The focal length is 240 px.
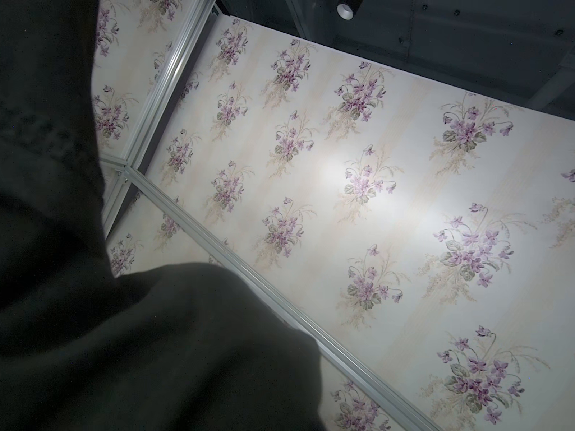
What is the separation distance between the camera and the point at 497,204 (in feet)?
1.56

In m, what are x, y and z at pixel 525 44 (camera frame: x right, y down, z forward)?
(2.131, -1.450, 2.337)

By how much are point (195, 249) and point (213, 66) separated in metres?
0.55

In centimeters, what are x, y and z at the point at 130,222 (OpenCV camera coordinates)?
(-55.6, 2.4, 81.3)

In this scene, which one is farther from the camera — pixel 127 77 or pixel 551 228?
pixel 127 77

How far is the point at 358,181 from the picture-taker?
1.883 ft

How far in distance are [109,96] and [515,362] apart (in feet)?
3.44

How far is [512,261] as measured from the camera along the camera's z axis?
0.46 metres

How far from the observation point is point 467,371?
0.46m

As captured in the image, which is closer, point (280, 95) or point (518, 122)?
point (518, 122)

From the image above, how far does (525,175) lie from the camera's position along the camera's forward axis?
0.47 meters

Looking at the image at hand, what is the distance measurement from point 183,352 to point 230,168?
676 millimetres

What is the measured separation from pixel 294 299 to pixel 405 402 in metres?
0.55

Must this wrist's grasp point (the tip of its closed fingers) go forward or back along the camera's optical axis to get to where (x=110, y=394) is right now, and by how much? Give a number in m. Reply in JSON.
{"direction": "back", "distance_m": 0.036}

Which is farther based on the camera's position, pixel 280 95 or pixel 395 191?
pixel 280 95

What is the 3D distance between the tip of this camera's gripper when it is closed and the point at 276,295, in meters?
0.47

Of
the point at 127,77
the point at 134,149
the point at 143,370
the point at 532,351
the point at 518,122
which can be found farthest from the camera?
the point at 134,149

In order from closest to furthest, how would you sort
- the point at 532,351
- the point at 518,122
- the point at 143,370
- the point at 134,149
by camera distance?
the point at 143,370, the point at 532,351, the point at 518,122, the point at 134,149

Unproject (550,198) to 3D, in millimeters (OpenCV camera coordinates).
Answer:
(448, -27, 450)

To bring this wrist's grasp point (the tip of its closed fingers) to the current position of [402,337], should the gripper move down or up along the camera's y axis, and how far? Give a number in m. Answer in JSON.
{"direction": "down", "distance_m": 0.177}

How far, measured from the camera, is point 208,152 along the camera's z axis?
73.8cm

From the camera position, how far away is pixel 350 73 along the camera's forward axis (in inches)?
23.92

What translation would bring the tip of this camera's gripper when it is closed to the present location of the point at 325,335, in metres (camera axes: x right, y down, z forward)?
(0.084, 0.181, 0.412)

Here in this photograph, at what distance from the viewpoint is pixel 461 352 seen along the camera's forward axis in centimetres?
46.6

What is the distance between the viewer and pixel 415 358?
49.1 centimetres

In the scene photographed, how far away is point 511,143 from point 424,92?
7.26 inches

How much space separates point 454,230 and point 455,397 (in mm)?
283
